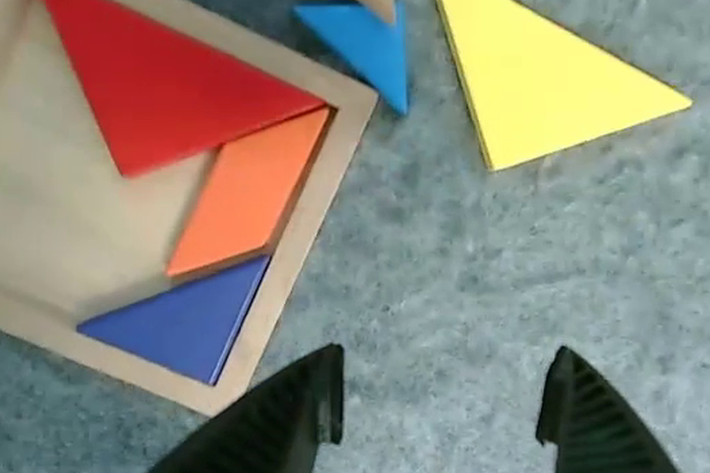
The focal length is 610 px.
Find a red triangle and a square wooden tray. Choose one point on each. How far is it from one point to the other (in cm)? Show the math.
Red triangle: pixel (171, 97), depth ≈ 19.0 cm
Square wooden tray: pixel (50, 242), depth ≈ 20.1 cm
Difference across the image ≈ 6.2 cm
Depth difference = 20.1 - 19.0 = 1.1 cm
Distance = sqrt(difference across the image^2 + depth difference^2) = sqrt(6.2^2 + 1.1^2) = 6.3 cm
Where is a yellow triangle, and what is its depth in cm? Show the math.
Location: (547, 93)
Edges: (488, 162), (562, 28)
Apparent size = sqrt((562 - 488)^2 + (162 - 28)^2) = 153 px
True size ≈ 4.8 cm
Distance from the camera = focal length * true size / apparent size = 610 * 4.8 / 153 = 19.1 cm
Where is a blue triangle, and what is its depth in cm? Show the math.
Location: (183, 330)
Edges: (171, 290), (205, 382)
Apparent size = sqrt((205 - 171)^2 + (382 - 290)^2) = 98 px
True size ≈ 3.3 cm
Distance from the camera = focal length * true size / apparent size = 610 * 3.3 / 98 = 20.5 cm
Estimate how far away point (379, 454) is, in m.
0.219
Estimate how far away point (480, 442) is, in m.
0.220
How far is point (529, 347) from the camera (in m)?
0.217
